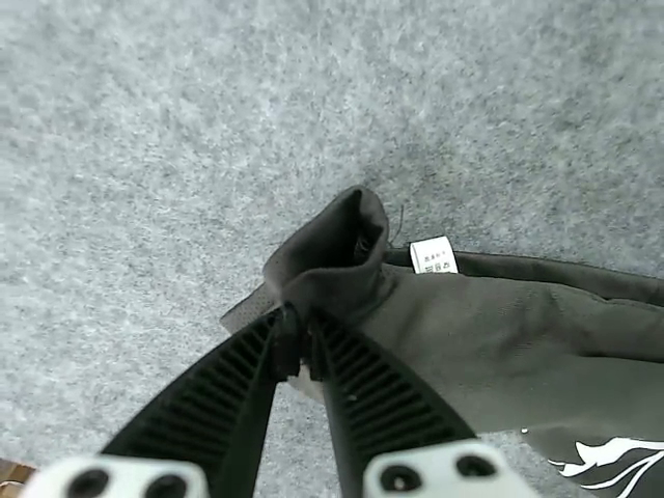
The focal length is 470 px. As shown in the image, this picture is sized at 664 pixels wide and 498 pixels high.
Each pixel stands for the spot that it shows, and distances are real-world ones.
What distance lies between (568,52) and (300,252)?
10.0cm

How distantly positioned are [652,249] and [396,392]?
140mm

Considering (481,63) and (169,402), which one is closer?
(169,402)

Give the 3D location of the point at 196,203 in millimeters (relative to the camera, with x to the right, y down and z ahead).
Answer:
(-42, -14, 160)

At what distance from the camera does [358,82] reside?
143 millimetres

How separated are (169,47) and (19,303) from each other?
115 mm

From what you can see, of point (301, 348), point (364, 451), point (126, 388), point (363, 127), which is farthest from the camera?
point (126, 388)

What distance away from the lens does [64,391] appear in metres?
0.20

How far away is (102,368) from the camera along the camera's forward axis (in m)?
0.20

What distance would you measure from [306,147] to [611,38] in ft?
0.32

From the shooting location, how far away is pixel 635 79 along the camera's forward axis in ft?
0.48

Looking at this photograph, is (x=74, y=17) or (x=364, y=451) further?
(x=74, y=17)

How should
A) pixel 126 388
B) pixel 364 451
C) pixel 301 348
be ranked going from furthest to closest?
pixel 126 388, pixel 301 348, pixel 364 451

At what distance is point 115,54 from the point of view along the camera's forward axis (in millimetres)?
137

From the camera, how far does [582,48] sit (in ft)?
0.46

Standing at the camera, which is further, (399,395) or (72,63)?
(72,63)

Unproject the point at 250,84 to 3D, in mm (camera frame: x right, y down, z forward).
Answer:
(-21, -48, 142)

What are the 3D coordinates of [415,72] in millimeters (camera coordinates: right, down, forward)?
(29, -52, 142)

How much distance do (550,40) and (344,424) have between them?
124 millimetres

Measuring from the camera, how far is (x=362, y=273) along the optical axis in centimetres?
14.7

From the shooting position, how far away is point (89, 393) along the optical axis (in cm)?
20.4

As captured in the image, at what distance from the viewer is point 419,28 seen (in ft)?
0.45

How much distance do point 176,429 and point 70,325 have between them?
0.12 m
